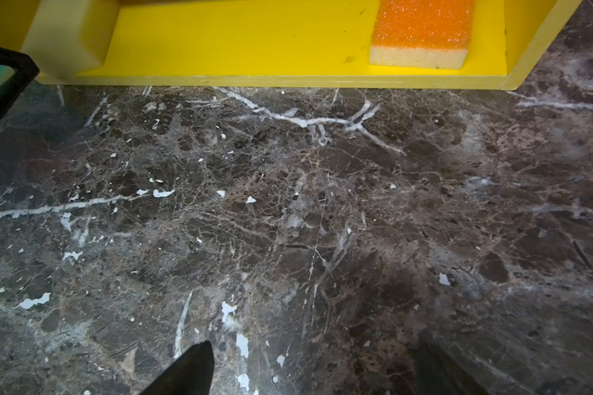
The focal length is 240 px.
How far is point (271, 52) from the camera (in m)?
0.23
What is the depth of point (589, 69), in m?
0.18
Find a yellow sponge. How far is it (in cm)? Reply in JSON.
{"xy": [72, 28], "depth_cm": 25.3}
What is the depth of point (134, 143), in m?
0.24
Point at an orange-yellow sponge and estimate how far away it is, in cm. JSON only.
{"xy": [423, 28], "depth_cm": 17.7}
